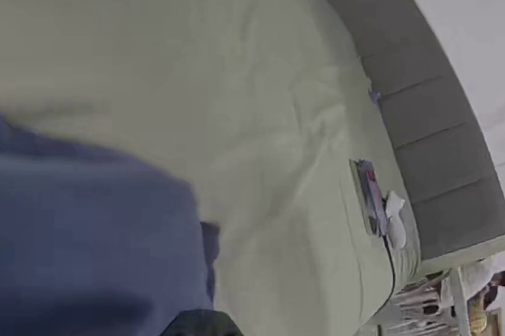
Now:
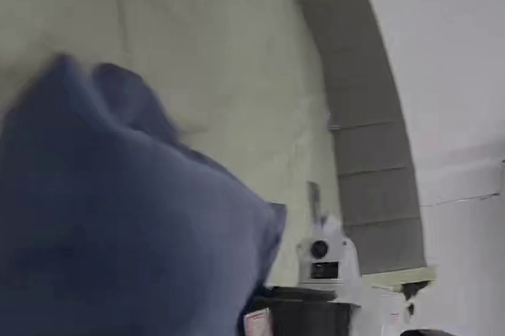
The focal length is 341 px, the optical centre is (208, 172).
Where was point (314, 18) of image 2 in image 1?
out of view
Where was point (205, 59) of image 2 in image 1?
[78, 29]
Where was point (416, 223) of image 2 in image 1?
[492, 183]
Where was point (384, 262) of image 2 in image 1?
[470, 234]
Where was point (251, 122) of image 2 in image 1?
[206, 95]
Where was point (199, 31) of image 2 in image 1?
[68, 0]
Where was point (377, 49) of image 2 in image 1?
[404, 1]
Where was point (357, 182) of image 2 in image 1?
[417, 151]
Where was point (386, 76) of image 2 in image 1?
[421, 27]
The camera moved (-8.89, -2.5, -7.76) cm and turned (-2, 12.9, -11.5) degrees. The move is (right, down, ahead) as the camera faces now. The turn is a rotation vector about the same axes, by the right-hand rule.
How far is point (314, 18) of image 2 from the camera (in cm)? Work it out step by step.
In image 1: out of view, so can't triangulate
Estimated depth ≈ 119.5 cm
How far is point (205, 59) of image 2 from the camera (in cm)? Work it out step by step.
In image 1: (78, 29)
Lens distortion: too large to triangulate
Estimated depth ≈ 22.9 cm
